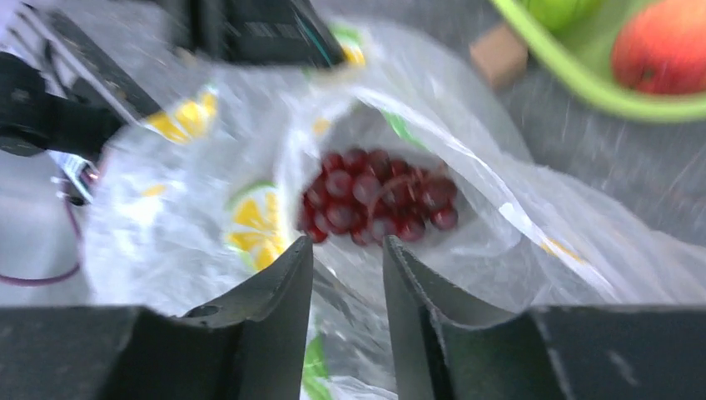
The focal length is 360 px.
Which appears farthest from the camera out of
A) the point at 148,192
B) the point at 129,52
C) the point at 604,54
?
the point at 129,52

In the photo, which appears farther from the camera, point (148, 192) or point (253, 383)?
point (148, 192)

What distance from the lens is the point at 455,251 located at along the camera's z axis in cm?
27.9

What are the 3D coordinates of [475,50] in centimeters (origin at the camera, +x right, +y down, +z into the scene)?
(9.3, -11.3, 26.7)

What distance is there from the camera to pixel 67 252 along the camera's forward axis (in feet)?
1.546

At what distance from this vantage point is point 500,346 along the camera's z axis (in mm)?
42

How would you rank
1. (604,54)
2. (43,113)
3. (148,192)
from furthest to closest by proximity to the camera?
(43,113) > (604,54) > (148,192)

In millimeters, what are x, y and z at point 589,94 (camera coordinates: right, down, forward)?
(131, -59, 196)

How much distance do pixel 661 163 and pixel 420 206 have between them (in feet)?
0.545

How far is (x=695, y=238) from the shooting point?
23.4 centimetres

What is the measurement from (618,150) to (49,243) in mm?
655

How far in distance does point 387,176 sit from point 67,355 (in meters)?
0.235

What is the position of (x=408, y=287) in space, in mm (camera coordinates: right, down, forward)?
(14, 22, 90)

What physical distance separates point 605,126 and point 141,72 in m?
0.496

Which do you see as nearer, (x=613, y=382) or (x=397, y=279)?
(x=613, y=382)

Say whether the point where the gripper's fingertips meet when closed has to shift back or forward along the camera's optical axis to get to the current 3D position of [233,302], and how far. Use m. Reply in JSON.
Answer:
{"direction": "back", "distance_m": 0.070}

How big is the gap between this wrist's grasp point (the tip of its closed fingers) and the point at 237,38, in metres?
0.143

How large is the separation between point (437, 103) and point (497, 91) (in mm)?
106

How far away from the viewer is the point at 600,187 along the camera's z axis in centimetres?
25.6

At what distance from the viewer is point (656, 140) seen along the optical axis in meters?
0.246

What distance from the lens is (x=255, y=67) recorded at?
0.721 feet

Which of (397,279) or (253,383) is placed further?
(397,279)

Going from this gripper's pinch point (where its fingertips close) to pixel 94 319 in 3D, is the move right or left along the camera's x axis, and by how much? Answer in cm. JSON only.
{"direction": "left", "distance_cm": 2.3}

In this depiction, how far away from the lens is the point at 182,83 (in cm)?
41.9

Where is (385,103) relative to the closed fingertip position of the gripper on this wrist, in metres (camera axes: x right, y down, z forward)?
(0.021, -0.073, 0.056)

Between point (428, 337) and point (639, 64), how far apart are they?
247 mm

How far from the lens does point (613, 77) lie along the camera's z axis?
0.253 metres
